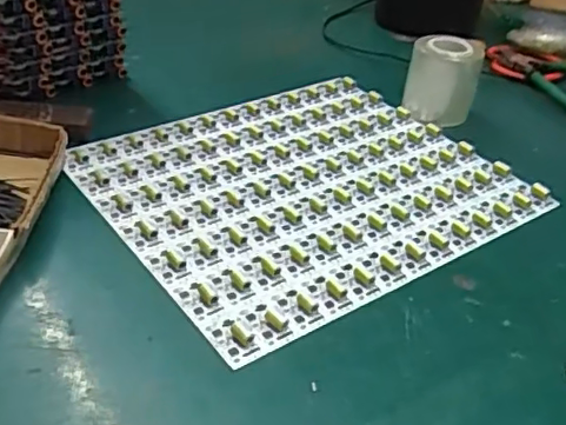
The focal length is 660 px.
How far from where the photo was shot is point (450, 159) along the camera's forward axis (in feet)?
1.70

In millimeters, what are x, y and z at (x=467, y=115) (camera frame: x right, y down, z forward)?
(157, -82, 575)

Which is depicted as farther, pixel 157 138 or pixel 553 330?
pixel 157 138

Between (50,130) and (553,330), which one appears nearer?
(553,330)

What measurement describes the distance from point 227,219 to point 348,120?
171 millimetres

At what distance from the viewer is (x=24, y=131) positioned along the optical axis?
463mm

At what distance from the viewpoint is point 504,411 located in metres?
0.34

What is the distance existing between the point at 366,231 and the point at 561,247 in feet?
0.42

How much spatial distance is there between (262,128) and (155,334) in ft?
0.74

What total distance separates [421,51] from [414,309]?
25.3 cm

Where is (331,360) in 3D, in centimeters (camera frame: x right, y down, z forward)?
(2.5, 7.7, 35.0)

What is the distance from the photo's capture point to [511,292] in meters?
0.41

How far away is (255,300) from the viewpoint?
0.38m

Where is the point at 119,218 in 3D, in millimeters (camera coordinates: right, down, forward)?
(-106, 4, 427)

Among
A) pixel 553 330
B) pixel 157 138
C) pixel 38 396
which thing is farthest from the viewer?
pixel 157 138

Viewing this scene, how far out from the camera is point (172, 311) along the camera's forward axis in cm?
36.9

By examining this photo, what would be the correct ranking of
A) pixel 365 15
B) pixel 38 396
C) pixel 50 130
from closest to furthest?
pixel 38 396 < pixel 50 130 < pixel 365 15

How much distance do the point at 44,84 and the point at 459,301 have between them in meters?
0.37

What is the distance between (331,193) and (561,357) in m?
0.18

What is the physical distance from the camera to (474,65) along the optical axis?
542 millimetres

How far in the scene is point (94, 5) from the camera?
515 millimetres

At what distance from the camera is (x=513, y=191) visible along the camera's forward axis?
491 mm

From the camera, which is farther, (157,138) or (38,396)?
(157,138)
